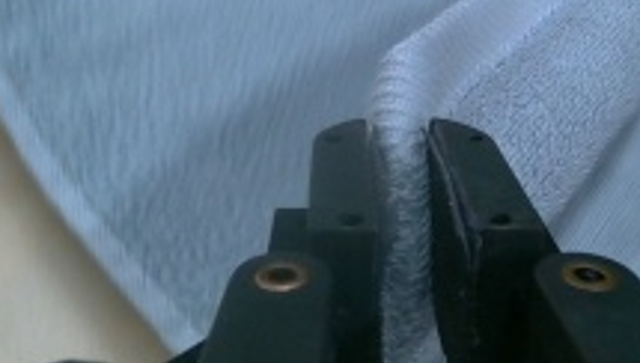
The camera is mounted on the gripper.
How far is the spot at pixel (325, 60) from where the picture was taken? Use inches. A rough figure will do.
9 in, roughly.
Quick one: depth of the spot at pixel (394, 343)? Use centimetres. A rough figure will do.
Somewhere near 9 cm.
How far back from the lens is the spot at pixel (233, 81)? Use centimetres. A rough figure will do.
Depth: 21 cm.
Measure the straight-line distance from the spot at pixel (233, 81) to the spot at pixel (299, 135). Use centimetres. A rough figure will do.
Approximately 3 cm.
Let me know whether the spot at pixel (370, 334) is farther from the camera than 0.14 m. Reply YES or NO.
NO
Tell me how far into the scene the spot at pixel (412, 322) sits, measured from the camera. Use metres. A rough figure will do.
Around 0.09 m.
